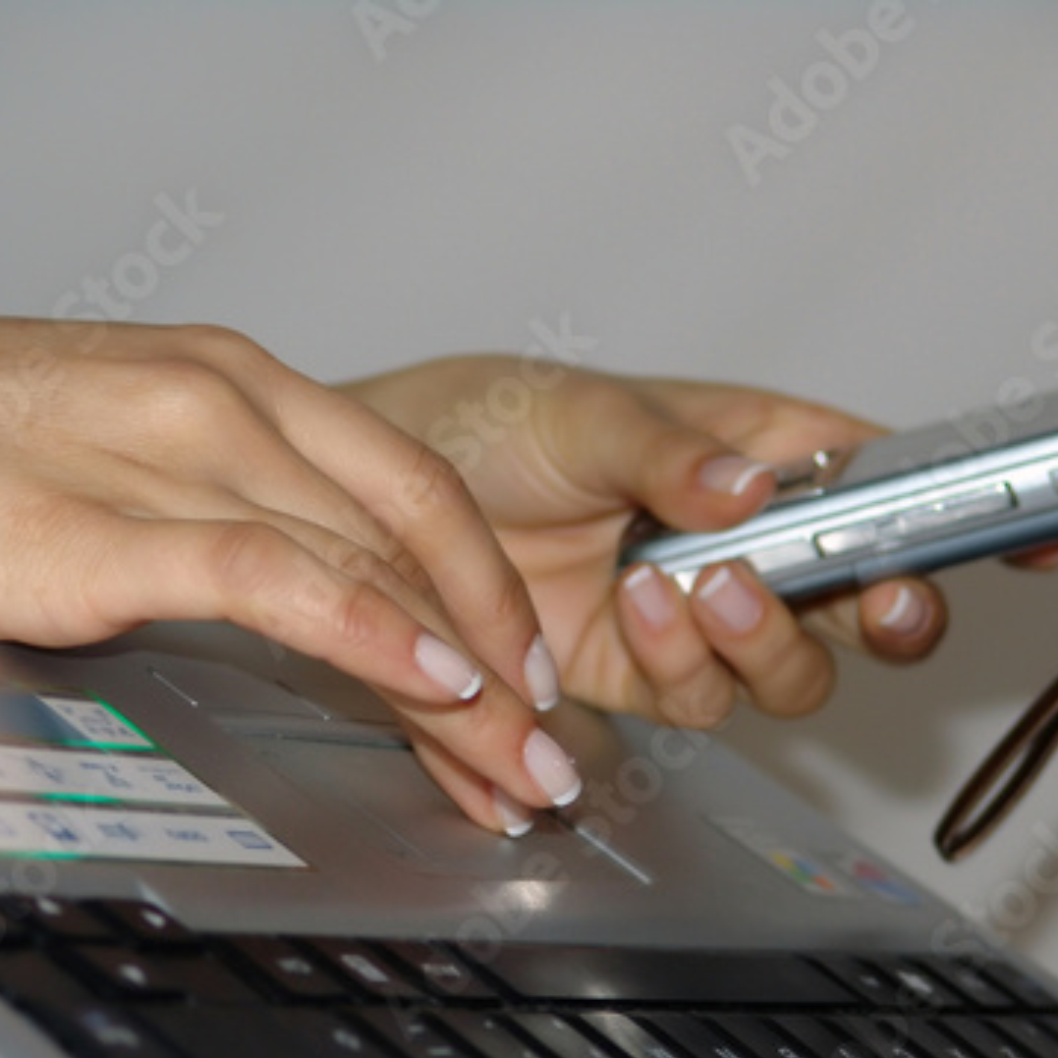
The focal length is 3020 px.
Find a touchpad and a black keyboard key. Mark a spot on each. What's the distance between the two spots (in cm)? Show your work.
Touchpad: at (422, 814), depth ~ 61.6 cm
Black keyboard key: at (661, 976), depth ~ 57.9 cm
Gap across the image ~ 5.4 cm
Depth gap = 61.6 - 57.9 = 3.7 cm
Straight-line distance = sqrt(gap across the image**2 + depth gap**2) = sqrt(5.4**2 + 3.7**2) = 6.5 cm
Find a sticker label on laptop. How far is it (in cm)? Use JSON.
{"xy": [30, 826], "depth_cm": 50.3}
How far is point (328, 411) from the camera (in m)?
0.65
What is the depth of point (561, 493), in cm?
87.1
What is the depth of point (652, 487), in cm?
80.8
